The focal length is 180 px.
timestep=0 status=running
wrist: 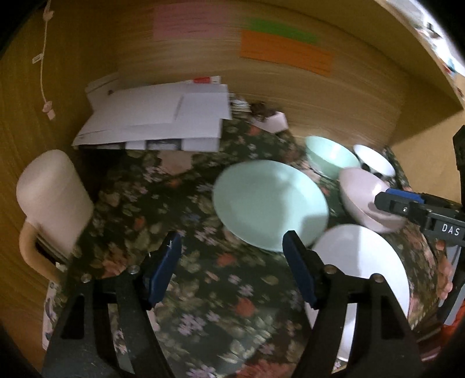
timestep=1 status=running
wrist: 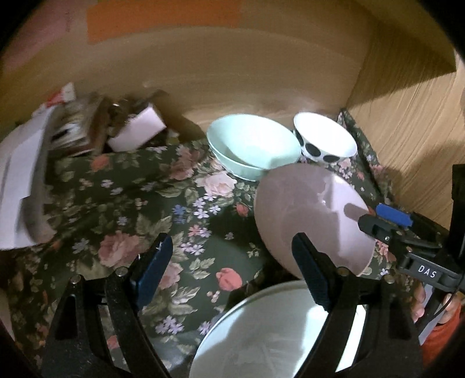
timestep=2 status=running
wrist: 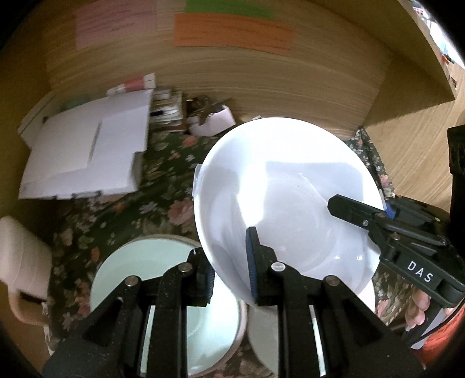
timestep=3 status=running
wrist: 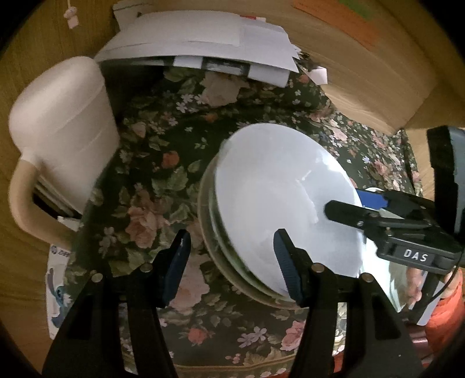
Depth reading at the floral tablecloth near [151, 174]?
Roughly 180 mm

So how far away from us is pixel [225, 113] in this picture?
Roughly 249 mm

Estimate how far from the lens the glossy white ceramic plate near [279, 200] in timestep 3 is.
Roughly 154 mm

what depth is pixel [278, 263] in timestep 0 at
Roughly 200 mm

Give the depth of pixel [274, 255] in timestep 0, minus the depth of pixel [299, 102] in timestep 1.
-111 mm

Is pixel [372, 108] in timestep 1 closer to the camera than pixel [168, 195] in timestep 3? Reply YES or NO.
NO

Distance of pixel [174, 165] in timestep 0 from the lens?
Roughly 253 mm

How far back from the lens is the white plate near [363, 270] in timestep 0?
Roughly 188 mm

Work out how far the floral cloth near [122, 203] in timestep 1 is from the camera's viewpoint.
Roughly 206 mm

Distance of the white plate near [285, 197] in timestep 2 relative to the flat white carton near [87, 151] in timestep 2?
Roughly 205 mm

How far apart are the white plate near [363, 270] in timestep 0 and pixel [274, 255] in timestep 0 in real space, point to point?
Roughly 147 mm

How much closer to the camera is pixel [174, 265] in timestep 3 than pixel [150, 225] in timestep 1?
120 mm

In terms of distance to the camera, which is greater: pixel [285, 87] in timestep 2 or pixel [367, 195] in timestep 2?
Pixel [285, 87] in timestep 2

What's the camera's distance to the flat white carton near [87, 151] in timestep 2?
Roughly 140 mm

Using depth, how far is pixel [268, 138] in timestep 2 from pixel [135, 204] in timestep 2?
Roughly 222 mm

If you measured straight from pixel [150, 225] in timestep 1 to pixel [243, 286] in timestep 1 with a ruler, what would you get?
Roughly 129 mm

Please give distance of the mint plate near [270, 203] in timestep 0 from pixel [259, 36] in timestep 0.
Roughly 315 mm

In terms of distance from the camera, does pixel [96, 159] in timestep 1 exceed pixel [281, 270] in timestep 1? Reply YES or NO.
NO

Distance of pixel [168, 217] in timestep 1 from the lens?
Roughly 206 mm

